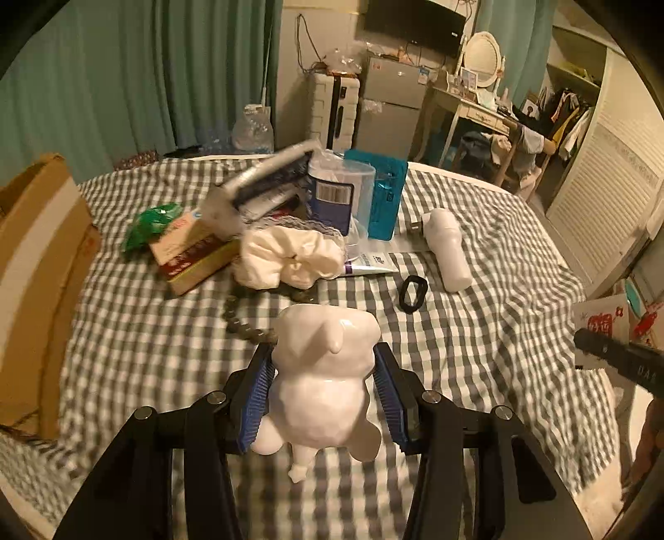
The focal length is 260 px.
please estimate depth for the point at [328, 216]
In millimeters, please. 219
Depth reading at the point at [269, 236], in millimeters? 212
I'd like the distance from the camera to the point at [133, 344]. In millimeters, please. 186
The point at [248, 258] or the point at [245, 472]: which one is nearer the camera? point at [245, 472]
